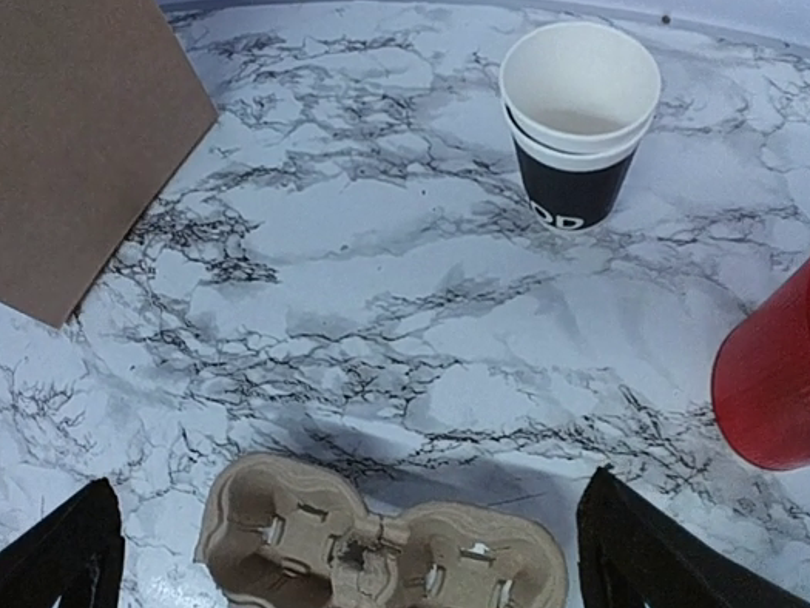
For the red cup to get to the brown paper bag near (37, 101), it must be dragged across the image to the left.
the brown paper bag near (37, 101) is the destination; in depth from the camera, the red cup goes farther
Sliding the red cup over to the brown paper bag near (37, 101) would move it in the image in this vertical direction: up.
